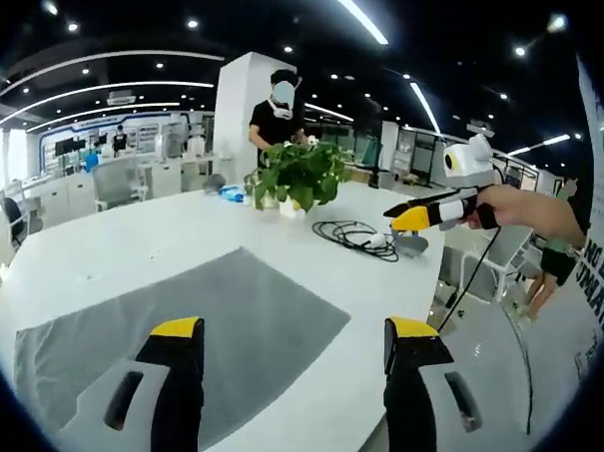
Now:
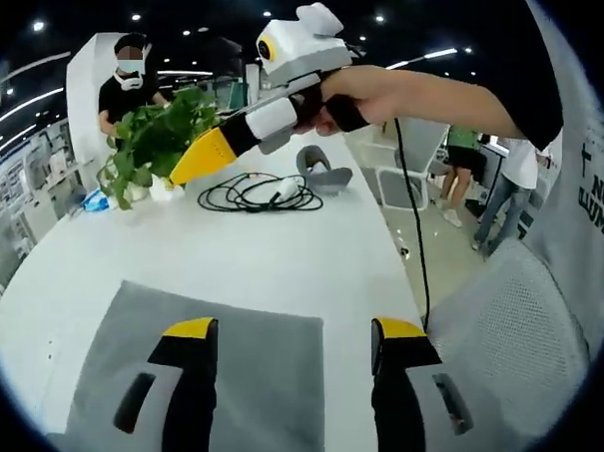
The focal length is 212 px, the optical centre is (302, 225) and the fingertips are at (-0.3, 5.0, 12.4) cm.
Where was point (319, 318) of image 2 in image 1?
[348, 313]
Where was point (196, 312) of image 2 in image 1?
[275, 280]
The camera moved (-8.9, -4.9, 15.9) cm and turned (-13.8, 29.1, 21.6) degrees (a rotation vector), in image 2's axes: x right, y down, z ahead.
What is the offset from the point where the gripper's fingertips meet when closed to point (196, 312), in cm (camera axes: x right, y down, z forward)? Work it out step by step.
Same point in image 1: (275, 280)
Lens distortion: too large to triangulate
Estimated depth ≈ 25.1 cm
Right of the camera ≈ -14.8 cm
Down from the camera ≈ 12.2 cm
Offset = (right, down, depth) - fingertips = (-14.8, 12.2, 25.1) - (-0.3, 5.0, 12.4) = (-14.5, 7.2, 12.7) cm
Between the fingers? no
